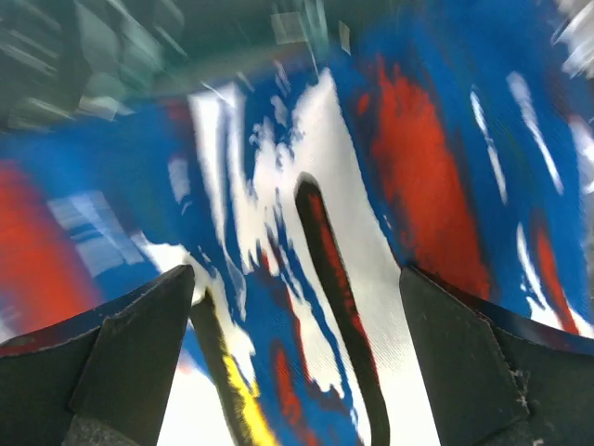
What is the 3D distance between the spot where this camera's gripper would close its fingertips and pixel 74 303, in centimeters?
10.2

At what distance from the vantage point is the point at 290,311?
0.509ft

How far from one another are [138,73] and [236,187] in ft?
0.43

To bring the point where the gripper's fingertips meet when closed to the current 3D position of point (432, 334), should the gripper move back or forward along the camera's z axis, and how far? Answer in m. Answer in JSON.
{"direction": "back", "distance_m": 0.033}

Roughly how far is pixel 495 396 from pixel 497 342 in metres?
0.01

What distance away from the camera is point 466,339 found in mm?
92

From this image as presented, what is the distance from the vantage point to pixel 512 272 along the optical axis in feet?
0.45

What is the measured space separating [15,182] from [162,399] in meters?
0.11

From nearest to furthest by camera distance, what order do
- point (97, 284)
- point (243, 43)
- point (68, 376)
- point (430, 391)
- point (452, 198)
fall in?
1. point (68, 376)
2. point (430, 391)
3. point (452, 198)
4. point (97, 284)
5. point (243, 43)

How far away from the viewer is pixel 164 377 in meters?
0.12

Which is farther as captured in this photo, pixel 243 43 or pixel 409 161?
pixel 243 43

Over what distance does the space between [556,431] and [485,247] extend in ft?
0.27

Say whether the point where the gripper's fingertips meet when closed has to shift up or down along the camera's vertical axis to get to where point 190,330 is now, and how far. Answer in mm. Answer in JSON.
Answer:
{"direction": "down", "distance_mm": 26}

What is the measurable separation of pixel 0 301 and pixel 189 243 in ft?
0.31

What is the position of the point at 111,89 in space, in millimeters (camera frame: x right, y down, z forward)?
(-118, -86, 226)

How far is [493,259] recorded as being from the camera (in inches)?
5.46

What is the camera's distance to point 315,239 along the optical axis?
148 millimetres

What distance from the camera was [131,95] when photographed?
226 millimetres

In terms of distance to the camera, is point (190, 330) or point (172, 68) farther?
point (172, 68)

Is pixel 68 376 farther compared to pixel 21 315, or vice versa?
pixel 21 315

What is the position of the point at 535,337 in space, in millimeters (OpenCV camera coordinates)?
(48, 23, 74)

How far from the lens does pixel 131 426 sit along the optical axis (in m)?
0.10

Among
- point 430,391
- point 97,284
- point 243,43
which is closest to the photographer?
point 430,391

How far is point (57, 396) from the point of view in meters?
0.07

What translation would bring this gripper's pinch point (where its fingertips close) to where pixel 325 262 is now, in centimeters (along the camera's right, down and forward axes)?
(1.2, -0.5, 0.0)

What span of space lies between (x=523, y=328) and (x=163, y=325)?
4.01 inches

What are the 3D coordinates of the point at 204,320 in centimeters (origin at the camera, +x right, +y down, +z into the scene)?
(-4.2, 4.0, 15.8)
